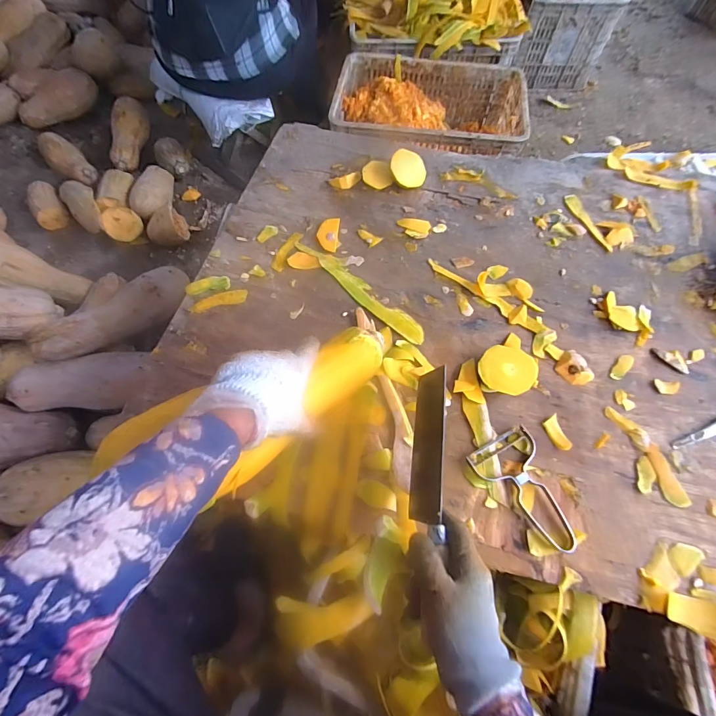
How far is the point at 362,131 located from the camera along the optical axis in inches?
39.32

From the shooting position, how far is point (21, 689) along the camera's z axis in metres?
0.191

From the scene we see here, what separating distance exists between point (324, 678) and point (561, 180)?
90.1cm

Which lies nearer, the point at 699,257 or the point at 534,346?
the point at 534,346

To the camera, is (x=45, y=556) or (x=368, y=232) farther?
(x=368, y=232)

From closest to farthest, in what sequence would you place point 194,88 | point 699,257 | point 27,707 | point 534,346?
1. point 27,707
2. point 534,346
3. point 699,257
4. point 194,88

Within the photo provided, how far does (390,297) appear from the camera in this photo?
60.8 cm

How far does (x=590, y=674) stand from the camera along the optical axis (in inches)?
18.14

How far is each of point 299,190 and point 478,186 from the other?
1.126 feet

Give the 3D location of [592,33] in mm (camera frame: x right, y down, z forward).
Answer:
(858, -1190, 1380)

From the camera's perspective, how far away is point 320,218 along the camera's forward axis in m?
0.684

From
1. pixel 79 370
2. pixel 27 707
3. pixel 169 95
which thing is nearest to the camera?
pixel 27 707

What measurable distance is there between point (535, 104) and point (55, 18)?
1874mm

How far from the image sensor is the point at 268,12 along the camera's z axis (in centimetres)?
90.0

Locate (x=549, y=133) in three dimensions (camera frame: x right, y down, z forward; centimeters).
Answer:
(71.2, -83.7, 140.1)

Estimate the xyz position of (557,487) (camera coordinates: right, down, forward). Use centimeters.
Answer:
(25.6, 16.6, 48.4)

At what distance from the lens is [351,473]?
0.480 m

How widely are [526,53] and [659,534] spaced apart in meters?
1.686

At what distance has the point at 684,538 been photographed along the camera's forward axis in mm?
454

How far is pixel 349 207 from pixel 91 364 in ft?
2.076

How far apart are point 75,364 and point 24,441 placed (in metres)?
0.180

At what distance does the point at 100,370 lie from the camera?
0.784 meters
